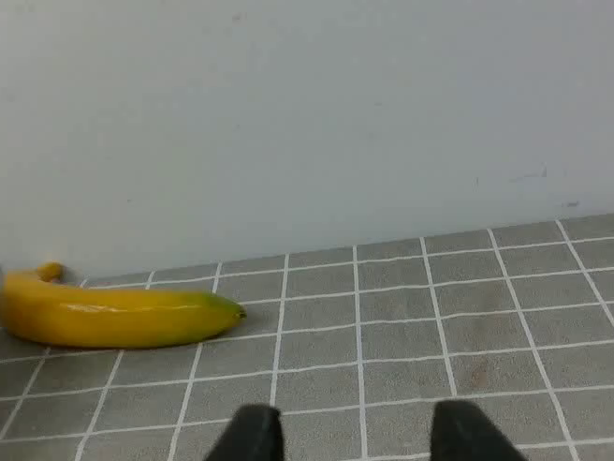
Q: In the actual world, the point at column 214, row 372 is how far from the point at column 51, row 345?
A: 11.6 cm.
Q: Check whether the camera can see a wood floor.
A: No.
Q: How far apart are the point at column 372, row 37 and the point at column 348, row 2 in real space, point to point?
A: 2.7 cm.
